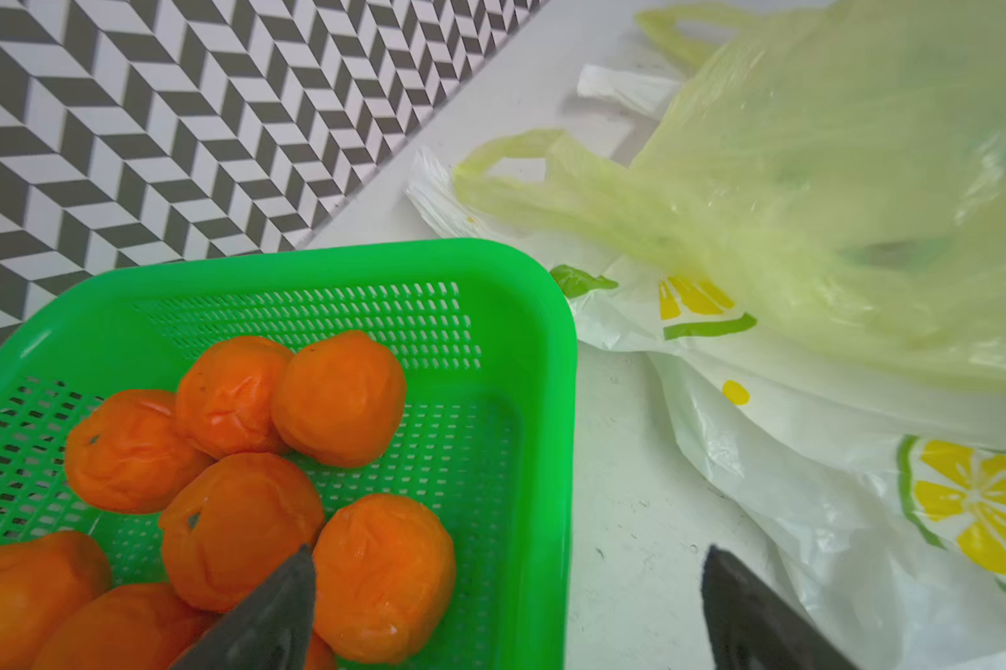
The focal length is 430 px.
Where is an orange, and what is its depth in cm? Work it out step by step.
Position in the image: (341, 386)
Opposite edges: (287, 369), (398, 425)
Apparent size = sqrt((398 - 287)^2 + (425 - 369)^2) = 124 px
True size ≈ 6.8 cm
Distance from the camera = focal length * true size / apparent size = 430 * 6.8 / 124 = 23.6 cm
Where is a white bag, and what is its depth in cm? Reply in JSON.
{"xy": [901, 483], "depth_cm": 16.3}
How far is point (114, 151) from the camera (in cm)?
32.3
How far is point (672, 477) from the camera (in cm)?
23.2
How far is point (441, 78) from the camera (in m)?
0.501
